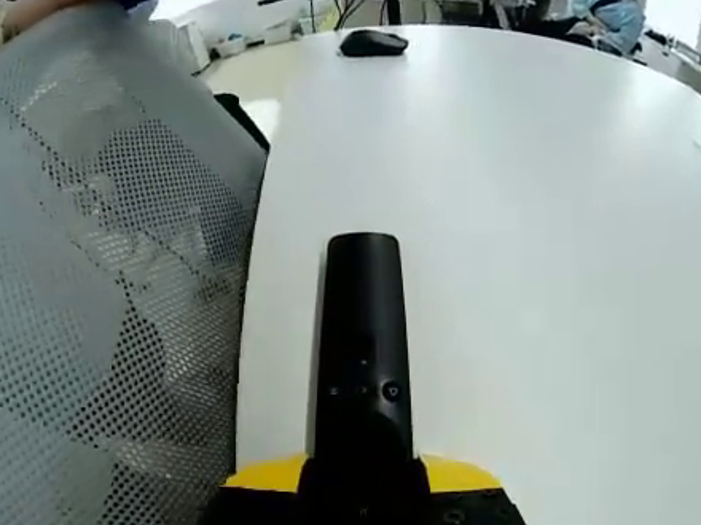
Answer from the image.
The z-distance from the camera to the spot at <402, 376> is 12.9 cm.
The straight-line distance between the spot at <552, 221> and the spot at <281, 210> is 18.0 cm.
The scene depth at the spot at <435, 129> is 26.9 cm.
Weighing the spot at <580, 59> against the spot at <552, 221> for camera distance, the nearer is the spot at <552, 221>.
